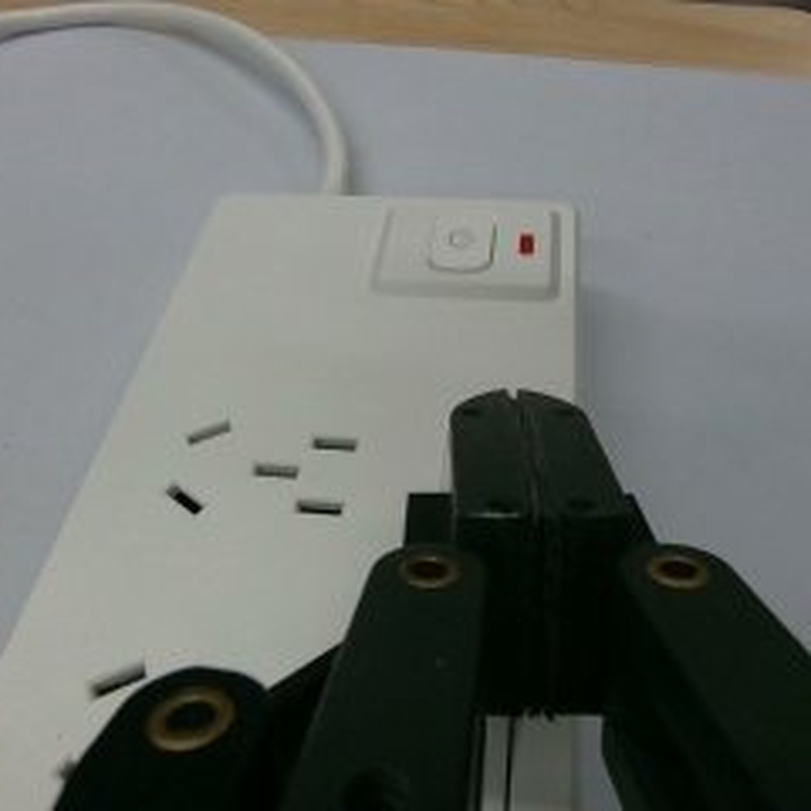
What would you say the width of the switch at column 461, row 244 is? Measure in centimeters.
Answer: 1.3 cm
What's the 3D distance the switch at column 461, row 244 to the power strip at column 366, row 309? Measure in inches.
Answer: 1.0 in
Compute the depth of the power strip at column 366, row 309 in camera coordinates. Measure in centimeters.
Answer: 14.7 cm
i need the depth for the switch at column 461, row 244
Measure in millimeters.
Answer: 155 mm
